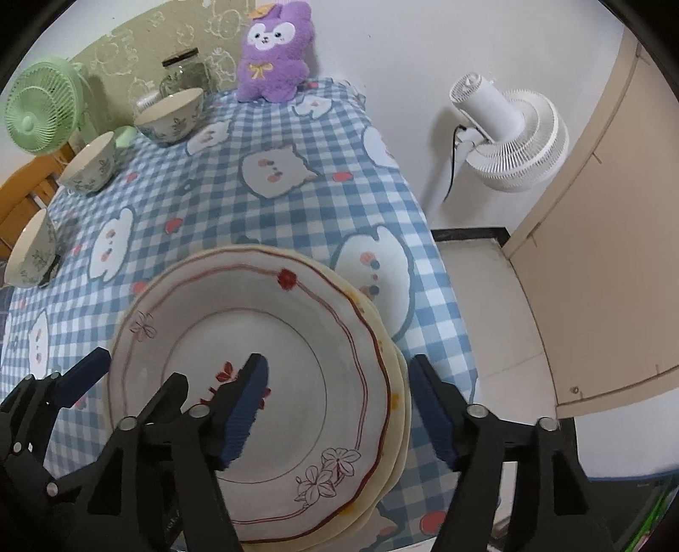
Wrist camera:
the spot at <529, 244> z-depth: 37.4 inches
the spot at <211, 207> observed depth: 9.8 inches
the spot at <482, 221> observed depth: 41.0 inches
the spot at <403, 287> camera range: 8.3 inches
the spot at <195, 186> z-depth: 10.4 inches
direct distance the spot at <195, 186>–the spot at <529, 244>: 49.7 inches
